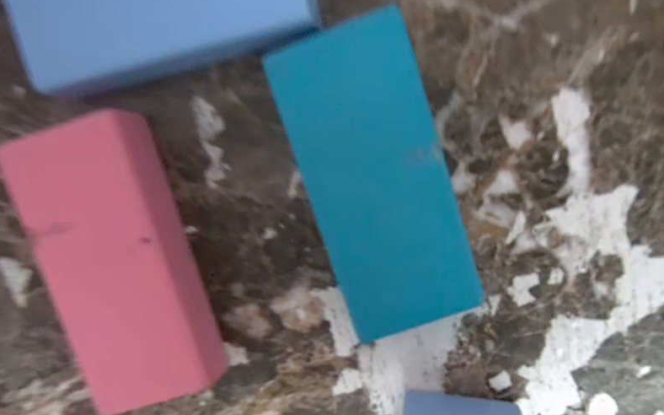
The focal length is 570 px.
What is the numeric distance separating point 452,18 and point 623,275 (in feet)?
0.22

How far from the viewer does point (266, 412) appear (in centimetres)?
14.6

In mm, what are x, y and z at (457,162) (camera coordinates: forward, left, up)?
(132, -30, 9)

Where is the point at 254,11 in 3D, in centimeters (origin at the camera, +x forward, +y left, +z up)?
(12.4, 1.4, 3.5)

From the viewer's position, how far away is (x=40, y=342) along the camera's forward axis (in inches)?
6.15

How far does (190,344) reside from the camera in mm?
132

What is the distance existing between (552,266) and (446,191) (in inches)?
1.35

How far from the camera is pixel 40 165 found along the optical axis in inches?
5.32

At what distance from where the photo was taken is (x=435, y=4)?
5.14 inches

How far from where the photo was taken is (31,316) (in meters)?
0.16

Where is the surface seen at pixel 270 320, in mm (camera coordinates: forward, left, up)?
(143, 15, -27)

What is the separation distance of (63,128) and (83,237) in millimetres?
21

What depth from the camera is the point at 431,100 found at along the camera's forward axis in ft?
0.43

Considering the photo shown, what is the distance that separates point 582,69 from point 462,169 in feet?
0.11

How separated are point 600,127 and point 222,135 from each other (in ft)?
0.29

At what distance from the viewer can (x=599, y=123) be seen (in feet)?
0.41

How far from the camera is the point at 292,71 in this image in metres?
0.12

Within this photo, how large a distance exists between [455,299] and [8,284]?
4.47 inches
